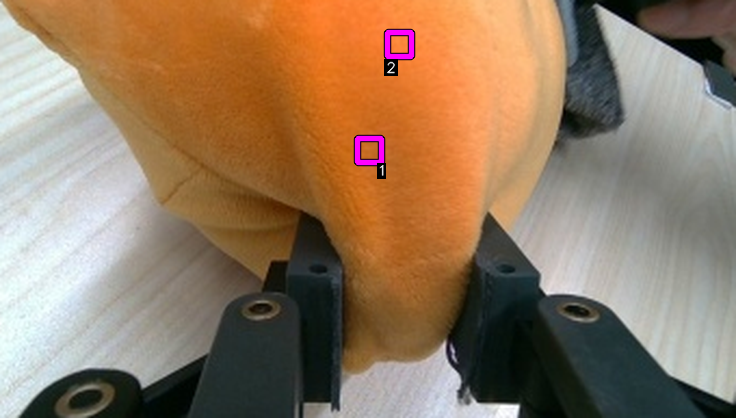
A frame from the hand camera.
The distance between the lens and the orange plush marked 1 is 74 mm.
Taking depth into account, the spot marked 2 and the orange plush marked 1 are 16 mm apart.
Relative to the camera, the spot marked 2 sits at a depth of 69 mm.
